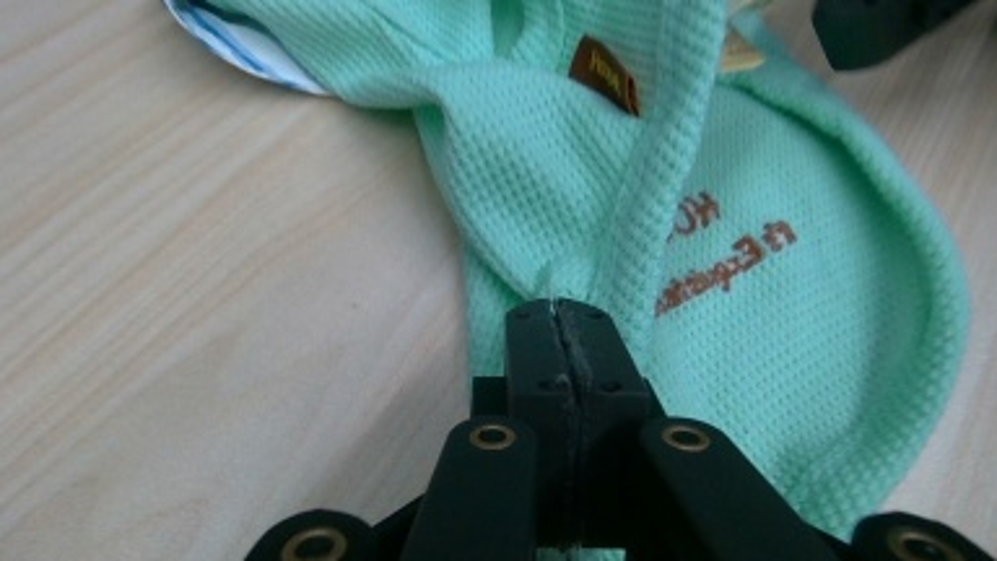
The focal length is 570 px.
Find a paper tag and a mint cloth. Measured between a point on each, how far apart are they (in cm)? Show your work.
Paper tag: pixel (598, 71), depth ≈ 14.8 cm
Mint cloth: pixel (723, 214), depth ≈ 15.1 cm
Difference in the image plane ≈ 5.0 cm
Depth difference = 15.1 - 14.8 = 0.3 cm
Straight-line distance = sqrt(difference in the image plane^2 + depth difference^2) = sqrt(5.0^2 + 0.3^2) = 5.0 cm
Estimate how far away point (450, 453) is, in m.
0.068
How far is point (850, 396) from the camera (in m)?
0.134
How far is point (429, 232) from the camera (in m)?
0.144
